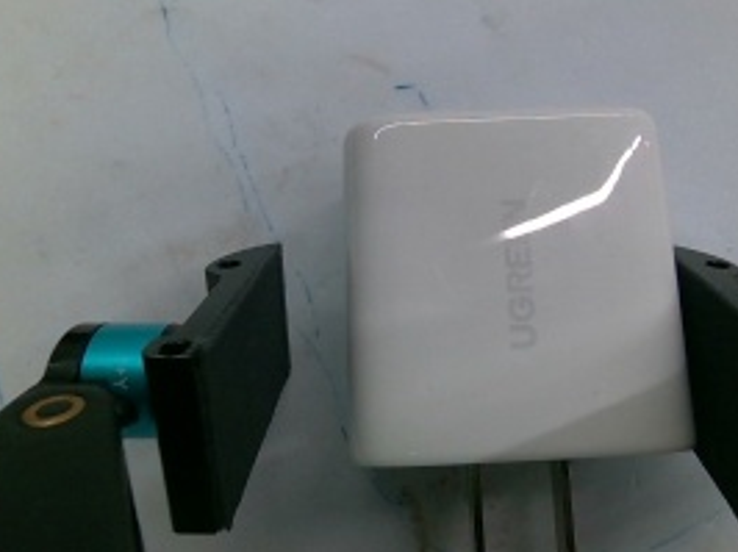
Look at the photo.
The width of the white UGREEN charger is 41 mm.
Measured from the camera, the white UGREEN charger is 78 mm away.
